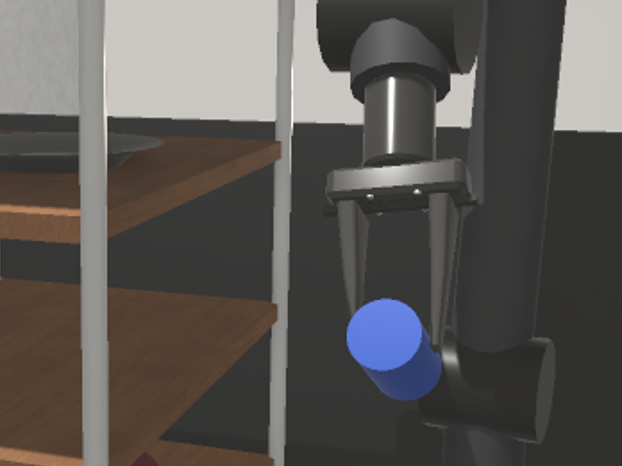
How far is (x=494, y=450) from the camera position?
1.10 metres

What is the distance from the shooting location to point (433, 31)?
87.6cm

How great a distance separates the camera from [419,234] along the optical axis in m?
1.24

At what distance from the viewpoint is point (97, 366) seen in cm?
58.7

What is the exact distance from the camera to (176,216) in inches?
51.19

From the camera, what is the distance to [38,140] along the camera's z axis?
83.7 cm

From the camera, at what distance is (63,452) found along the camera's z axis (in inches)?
24.87
